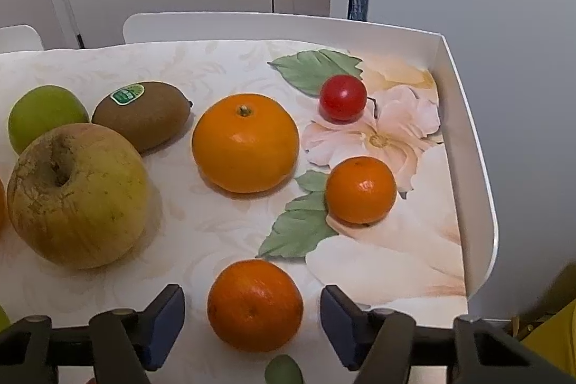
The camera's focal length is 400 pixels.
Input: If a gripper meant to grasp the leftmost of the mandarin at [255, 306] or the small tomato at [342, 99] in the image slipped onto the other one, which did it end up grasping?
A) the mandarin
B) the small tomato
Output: B) the small tomato
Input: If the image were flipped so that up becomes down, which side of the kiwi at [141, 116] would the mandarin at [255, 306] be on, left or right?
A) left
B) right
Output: B) right
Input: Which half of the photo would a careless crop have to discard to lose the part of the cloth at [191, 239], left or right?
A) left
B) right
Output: A) left
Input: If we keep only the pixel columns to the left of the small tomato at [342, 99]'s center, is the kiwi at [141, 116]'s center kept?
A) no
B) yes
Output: B) yes
